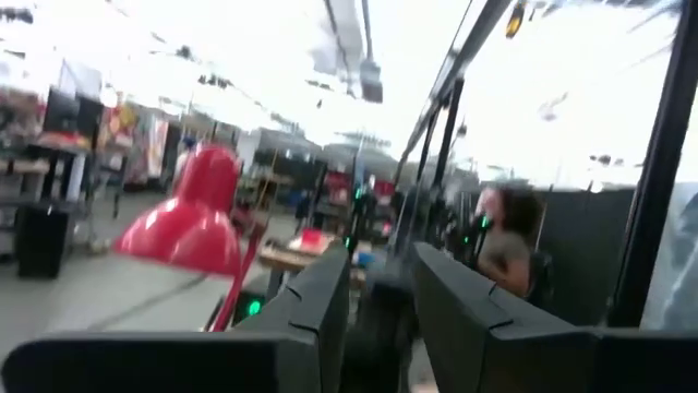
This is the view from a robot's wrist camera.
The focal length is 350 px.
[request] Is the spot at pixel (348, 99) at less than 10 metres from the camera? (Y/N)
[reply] Y
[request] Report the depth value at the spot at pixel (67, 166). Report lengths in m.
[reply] 3.66 metres
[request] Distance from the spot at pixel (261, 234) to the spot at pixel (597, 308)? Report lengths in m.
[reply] 3.39 metres
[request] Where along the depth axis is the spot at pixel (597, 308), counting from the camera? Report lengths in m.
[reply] 3.00 metres
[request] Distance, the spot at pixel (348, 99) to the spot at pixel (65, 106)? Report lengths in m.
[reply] 3.41 metres
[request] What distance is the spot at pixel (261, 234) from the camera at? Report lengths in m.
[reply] 0.64 metres
